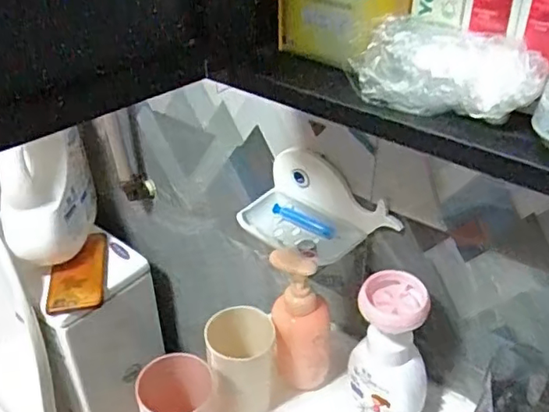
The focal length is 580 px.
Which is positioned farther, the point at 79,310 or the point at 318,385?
the point at 79,310

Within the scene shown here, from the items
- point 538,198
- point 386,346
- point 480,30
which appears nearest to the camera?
point 480,30

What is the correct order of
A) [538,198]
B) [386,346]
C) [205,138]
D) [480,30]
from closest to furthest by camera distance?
[480,30], [538,198], [386,346], [205,138]

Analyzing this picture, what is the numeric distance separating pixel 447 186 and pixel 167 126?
38.9cm

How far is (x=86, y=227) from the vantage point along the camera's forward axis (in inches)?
33.67

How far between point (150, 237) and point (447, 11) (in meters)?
0.627

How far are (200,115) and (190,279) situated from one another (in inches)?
12.31

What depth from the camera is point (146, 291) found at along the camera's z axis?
84.1 cm

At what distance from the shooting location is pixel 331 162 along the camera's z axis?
60.1cm

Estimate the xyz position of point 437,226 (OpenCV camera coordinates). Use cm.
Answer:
(15.4, 1.9, 54.7)

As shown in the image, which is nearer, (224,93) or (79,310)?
(224,93)

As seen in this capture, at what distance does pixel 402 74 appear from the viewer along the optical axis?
15.71 inches

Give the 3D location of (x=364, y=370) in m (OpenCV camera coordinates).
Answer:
(0.091, 0.165, 0.586)

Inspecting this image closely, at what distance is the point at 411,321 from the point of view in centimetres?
52.3

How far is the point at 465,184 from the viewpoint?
505 millimetres

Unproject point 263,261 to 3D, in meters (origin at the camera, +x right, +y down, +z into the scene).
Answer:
(-0.015, 0.071, 0.753)

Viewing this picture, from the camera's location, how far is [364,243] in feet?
2.027

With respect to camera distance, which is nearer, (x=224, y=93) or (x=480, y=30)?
(x=480, y=30)

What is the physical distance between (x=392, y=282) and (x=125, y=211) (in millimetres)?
478

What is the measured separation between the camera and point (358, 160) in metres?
0.573

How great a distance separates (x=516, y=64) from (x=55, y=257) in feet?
2.250

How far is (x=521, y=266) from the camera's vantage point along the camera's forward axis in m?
0.512

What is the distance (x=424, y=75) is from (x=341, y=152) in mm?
201
